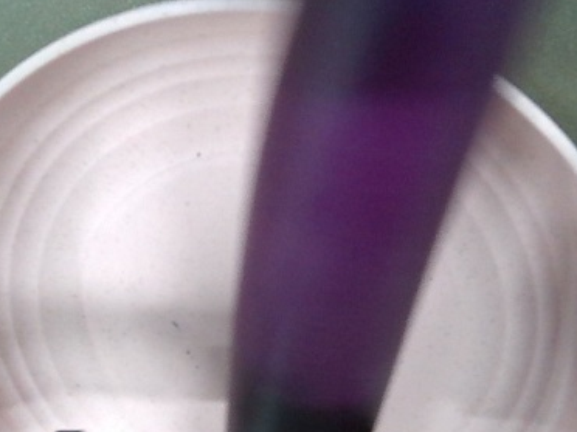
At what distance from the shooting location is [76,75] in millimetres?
142

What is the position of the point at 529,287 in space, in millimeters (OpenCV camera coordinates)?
(65, 20, 164)

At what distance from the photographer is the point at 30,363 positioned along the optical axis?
188 millimetres

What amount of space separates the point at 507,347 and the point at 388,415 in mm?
44

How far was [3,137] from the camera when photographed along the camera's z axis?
0.15 m

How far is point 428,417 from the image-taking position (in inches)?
7.41

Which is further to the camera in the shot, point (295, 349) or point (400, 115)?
point (295, 349)

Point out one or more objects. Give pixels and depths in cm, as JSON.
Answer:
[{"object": "purple eggplant", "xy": [386, 214], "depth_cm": 14.1}, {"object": "plate", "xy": [76, 262], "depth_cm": 17.8}]

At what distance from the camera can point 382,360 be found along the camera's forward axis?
0.16m

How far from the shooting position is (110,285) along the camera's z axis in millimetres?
181

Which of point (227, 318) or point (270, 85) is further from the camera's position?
point (227, 318)

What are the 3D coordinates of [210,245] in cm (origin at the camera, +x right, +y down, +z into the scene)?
(-2.3, 0.9, 17.2)

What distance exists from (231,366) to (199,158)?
0.06 meters

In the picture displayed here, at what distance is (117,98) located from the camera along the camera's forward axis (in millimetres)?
152

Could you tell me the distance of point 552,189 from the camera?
14.1 cm

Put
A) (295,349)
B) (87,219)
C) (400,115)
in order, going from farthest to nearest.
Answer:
1. (87,219)
2. (295,349)
3. (400,115)

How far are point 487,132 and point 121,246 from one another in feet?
0.34

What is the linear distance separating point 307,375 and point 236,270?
0.128ft
